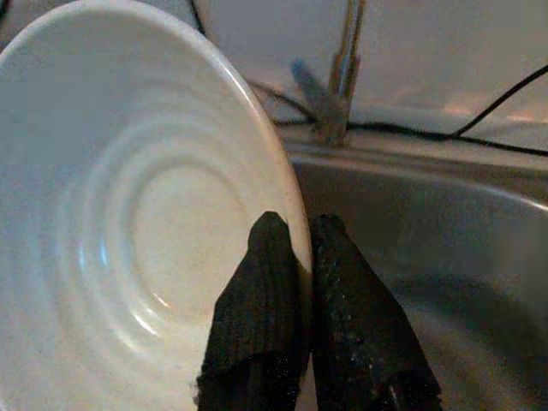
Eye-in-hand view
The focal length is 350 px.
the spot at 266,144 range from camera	8 cm
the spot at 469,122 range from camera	38 cm
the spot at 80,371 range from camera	15 cm
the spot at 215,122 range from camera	12 cm
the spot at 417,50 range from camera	36 cm
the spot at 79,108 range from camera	14 cm
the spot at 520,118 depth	37 cm
